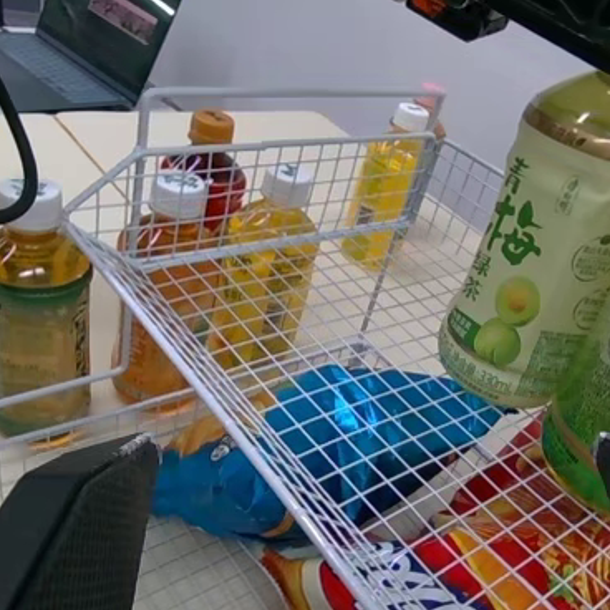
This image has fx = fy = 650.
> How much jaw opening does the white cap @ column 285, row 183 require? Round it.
That'd be about 0.03m.
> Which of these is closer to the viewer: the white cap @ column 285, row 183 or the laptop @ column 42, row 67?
Pretty sure it's the white cap.
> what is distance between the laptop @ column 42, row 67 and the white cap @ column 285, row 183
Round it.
I get 0.97m.
